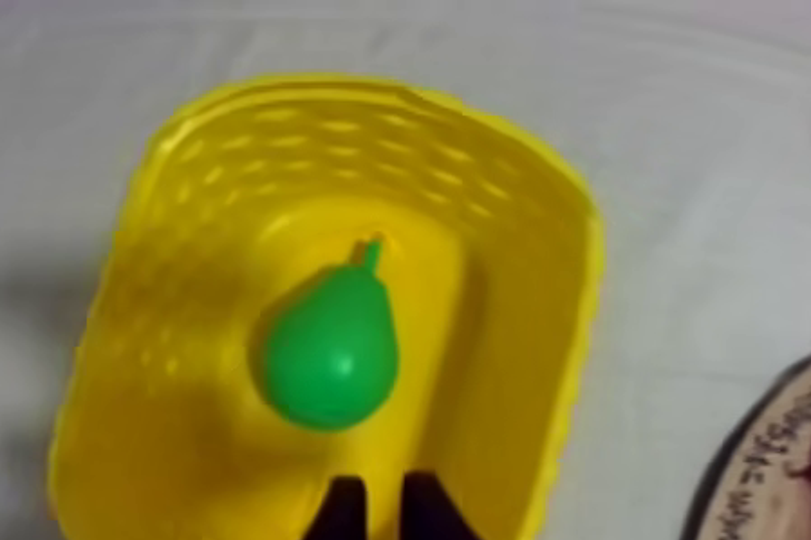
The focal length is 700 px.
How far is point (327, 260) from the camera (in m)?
0.376
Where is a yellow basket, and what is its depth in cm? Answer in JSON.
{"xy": [302, 163], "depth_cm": 33.9}
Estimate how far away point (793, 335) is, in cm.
38.2
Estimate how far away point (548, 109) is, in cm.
40.4
